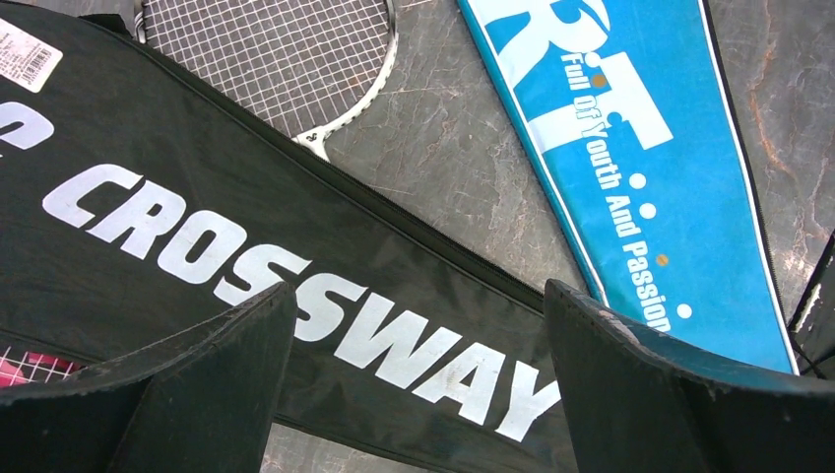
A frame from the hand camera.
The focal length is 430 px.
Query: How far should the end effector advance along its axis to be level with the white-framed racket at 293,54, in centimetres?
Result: 25.5
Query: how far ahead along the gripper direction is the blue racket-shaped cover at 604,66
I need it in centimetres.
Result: 24.1
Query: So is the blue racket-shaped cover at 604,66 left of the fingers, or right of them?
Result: right
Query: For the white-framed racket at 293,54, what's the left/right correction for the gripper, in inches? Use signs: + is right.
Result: -4.0
